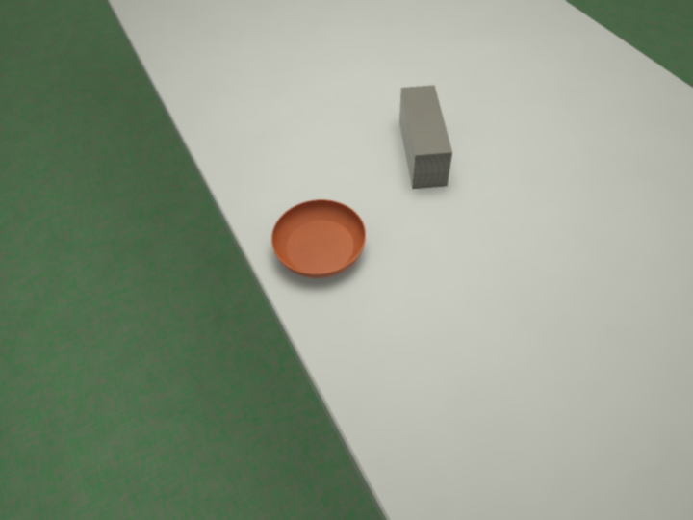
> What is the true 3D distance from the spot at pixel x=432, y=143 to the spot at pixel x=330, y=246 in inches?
5.7 inches
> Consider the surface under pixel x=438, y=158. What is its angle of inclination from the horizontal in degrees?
88 degrees
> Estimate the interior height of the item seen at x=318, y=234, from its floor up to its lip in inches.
0.7 inches
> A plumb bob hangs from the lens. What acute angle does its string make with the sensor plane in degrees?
54 degrees
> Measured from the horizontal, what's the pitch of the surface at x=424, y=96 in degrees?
0 degrees
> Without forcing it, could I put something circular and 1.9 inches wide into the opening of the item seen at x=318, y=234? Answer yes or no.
Yes
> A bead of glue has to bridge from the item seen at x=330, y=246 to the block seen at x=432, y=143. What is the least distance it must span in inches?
3.0 inches
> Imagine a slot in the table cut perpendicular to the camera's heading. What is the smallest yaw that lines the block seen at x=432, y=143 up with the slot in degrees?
86 degrees
